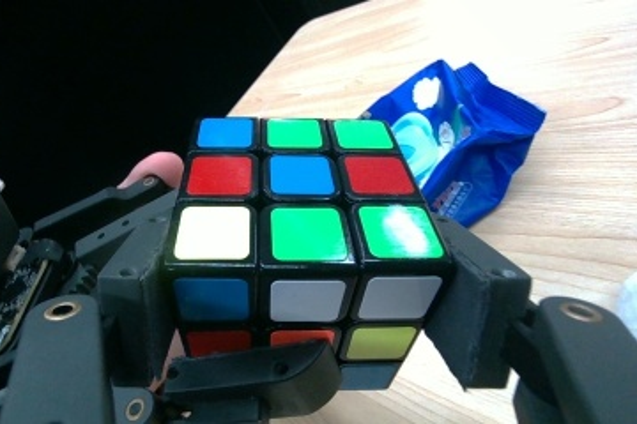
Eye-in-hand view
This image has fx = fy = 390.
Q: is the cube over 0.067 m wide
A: no
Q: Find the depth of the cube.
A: 0.083 m.
